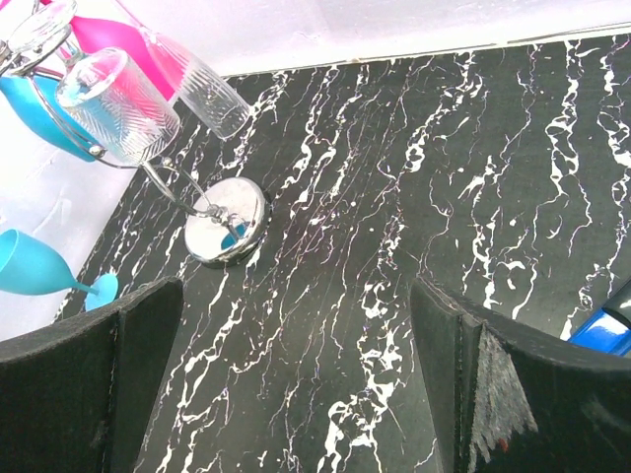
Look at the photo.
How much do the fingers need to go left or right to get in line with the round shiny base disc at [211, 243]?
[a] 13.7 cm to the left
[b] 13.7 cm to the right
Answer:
a
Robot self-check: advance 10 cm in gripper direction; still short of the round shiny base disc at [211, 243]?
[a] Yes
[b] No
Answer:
a
